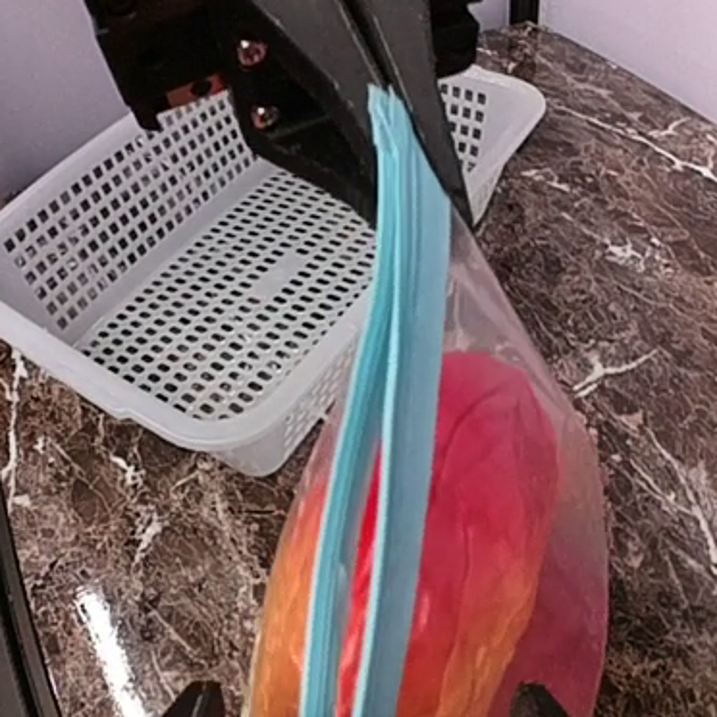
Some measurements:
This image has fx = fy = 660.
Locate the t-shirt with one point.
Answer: This photo doesn't show any t-shirt.
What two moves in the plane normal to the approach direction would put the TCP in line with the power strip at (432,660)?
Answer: I don't see a power strip.
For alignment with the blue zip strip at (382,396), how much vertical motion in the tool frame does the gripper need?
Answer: 4.0 cm up.
